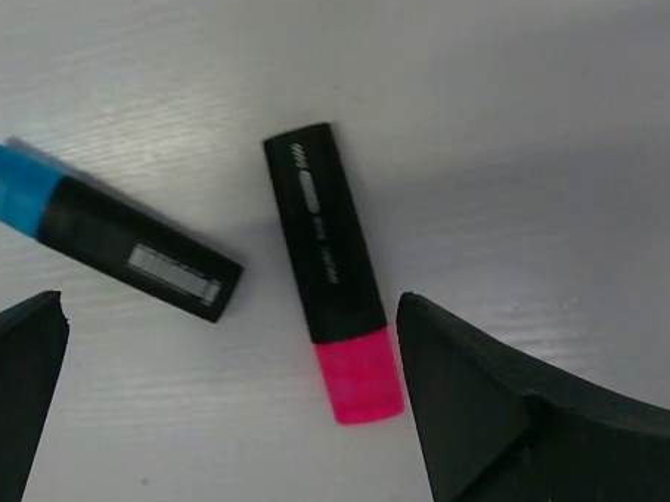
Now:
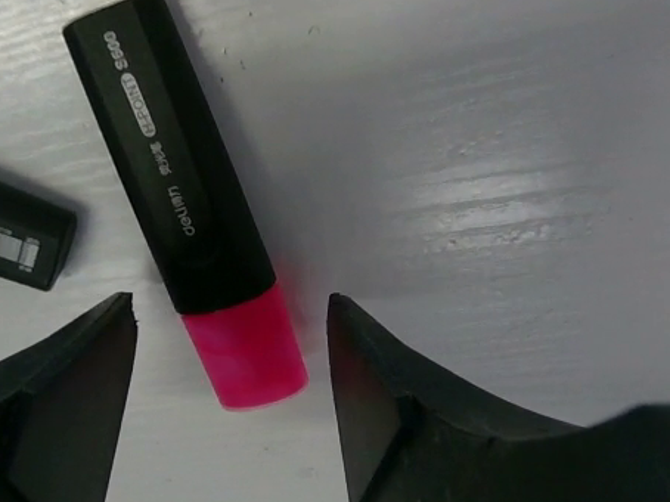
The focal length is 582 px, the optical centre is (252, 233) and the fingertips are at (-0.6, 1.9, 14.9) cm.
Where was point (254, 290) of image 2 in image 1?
[370, 328]
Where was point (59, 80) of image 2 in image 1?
[249, 174]
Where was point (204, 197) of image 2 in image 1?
[344, 256]
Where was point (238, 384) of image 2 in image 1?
[350, 402]
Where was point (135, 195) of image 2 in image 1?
[296, 253]
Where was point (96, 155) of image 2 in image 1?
[265, 227]
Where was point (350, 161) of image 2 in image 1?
[442, 245]
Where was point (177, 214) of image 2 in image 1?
[325, 267]
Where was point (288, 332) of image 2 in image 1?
[394, 365]
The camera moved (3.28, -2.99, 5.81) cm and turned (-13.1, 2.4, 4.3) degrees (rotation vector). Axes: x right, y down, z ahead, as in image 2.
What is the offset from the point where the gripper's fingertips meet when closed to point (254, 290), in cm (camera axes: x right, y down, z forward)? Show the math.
Match in image 1: (370, 328)
Lens distortion: small
With the camera's turn undone = (370, 328) rotated by (13.1, -2.4, -4.3) degrees = (345, 186)
Shift in y = 186 - 290 = -104 px
Pixels from centre = 186 - 233 = -47 px
Depth = (focal length * move down - pixels from centre * move ahead) / shift = (582 * (-2.99) - (-47) * 5.81) / (-104) = (-1740.18 - (-273.07)) / (-104) = -1467.11 / (-104) = 14.1 cm
Right of the camera = (x - centre x) * depth / focal length = (254 - 252) * 14.1 / 582 = 0.0 cm
Down from the camera = (y - centre y) * depth / focal length = (290 - 233) * 14.1 / 582 = 1.4 cm
Offset = (right, down, depth) - fingertips = (0.0, 1.4, 14.1) - (-0.6, 1.9, 14.9) = (0.6, -0.5, -0.8) cm
Would the fingertips close on that exact spot? yes
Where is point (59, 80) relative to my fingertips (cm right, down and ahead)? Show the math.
Match in image 1: (249, 174)
Lens distortion: small
With the camera's turn undone = (249, 174) rotated by (13.1, -2.4, -4.3) degrees = (214, 35)
Shift in x = 214 - 59 = 155 px
Pixels from centre = 214 - 252 = -38 px
Depth = (focal length * move right - pixels from centre * move ahead) / shift = (582 * 3.28 - (-38) * 5.81) / 155 = (1908.96 - (-220.78)) / 155 = 2129.74 / 155 = 13.7 cm
Right of the camera = (x - centre x) * depth / focal length = (59 - 252) * 13.7 / 582 = -4.5 cm
Down from the camera = (y - centre y) * depth / focal length = (80 - 233) * 13.7 / 582 = -3.6 cm
Offset = (right, down, depth) - fingertips = (-4.5, -3.6, 13.7) - (-0.6, 1.9, 14.9) = (-3.9, -5.5, -1.2) cm
Would the fingertips close on that exact spot? no
